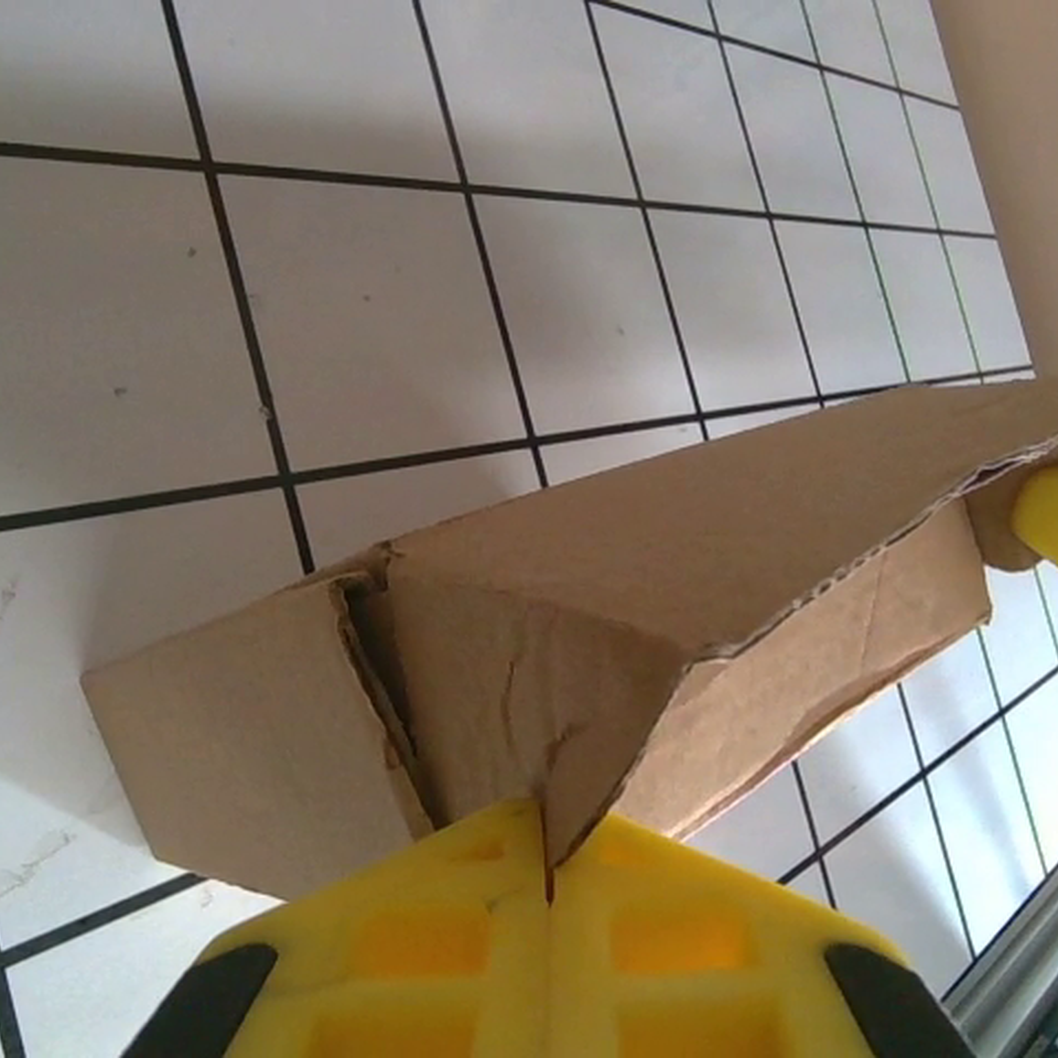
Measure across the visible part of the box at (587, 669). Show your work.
Real size ≈ 21.6 cm
Opposite edges: (132, 803), (1019, 543)
Size in pixels = √((1019 − 132)² + (803 − 543)²) = 924 px
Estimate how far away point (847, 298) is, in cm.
48.9
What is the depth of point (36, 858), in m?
0.206
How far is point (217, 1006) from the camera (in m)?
0.057
